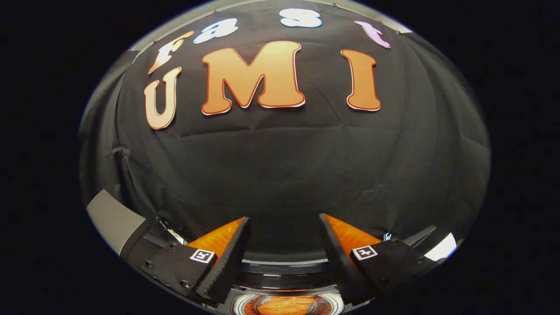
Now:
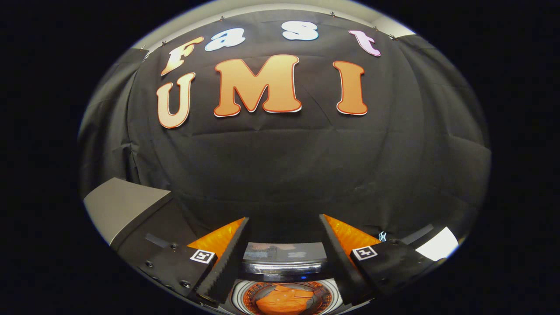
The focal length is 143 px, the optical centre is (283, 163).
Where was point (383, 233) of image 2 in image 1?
[388, 235]
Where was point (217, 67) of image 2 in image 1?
[204, 59]
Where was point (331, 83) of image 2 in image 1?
[340, 73]
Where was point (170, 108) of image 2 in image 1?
[157, 107]
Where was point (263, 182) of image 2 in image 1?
[262, 187]
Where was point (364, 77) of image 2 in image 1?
[376, 69]
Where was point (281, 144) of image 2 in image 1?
[281, 145]
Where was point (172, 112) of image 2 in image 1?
[159, 111]
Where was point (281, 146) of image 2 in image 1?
[282, 148]
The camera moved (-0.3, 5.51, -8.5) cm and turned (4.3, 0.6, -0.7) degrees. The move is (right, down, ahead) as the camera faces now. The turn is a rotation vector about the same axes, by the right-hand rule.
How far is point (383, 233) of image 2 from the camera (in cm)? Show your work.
In image 1: (388, 235)
Lens distortion: too large to triangulate
Depth ≈ 84.4 cm
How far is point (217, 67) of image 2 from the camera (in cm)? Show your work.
In image 1: (204, 59)
Lens distortion: too large to triangulate
Depth ≈ 47.9 cm
